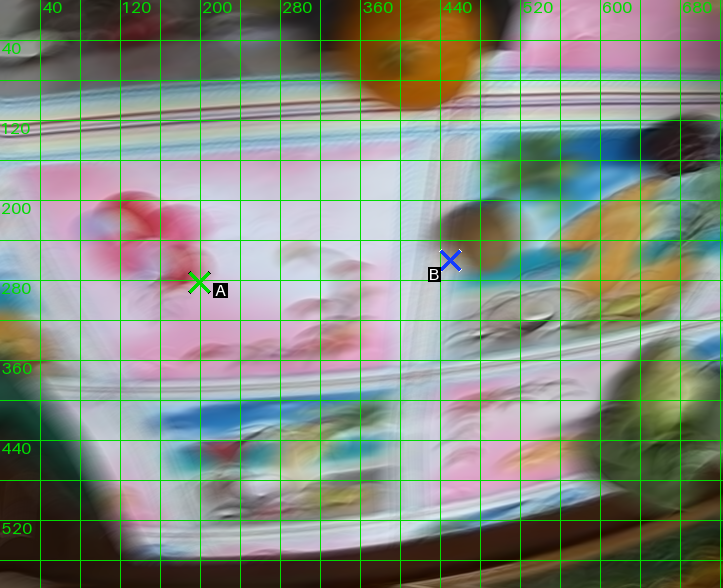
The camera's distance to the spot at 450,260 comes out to 20 cm.
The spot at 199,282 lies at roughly 20 cm from the camera.
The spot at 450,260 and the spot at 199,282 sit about 9 cm from each other.
